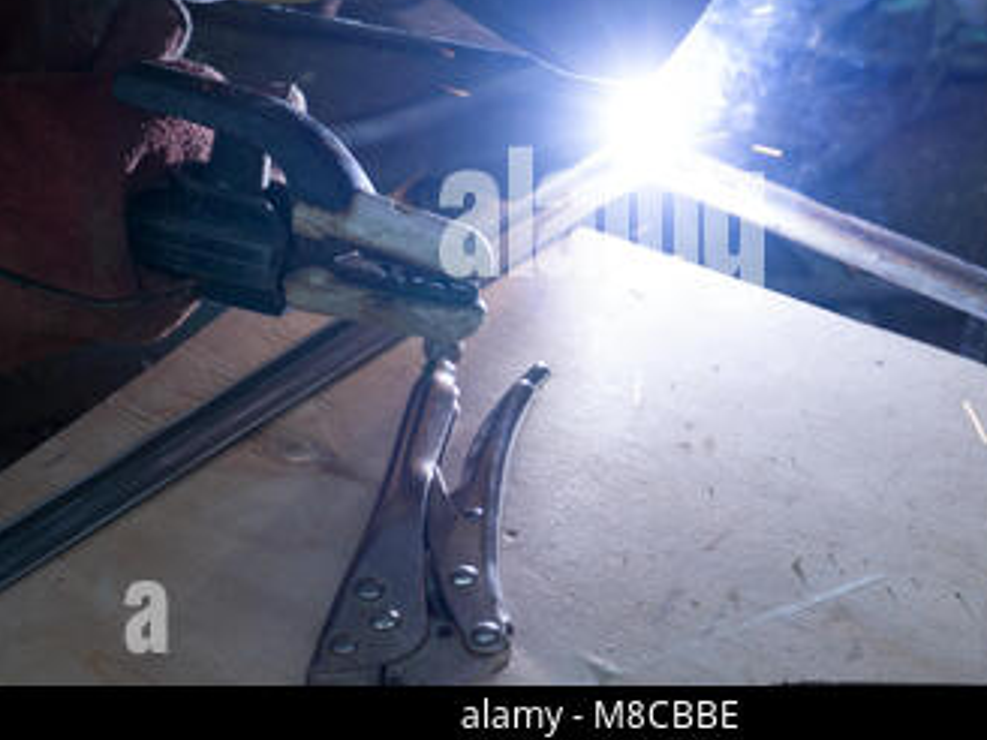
[request] What's the grasp width for the locking pliers? Tell me briefly.
[reply] About 5.7 centimeters across.
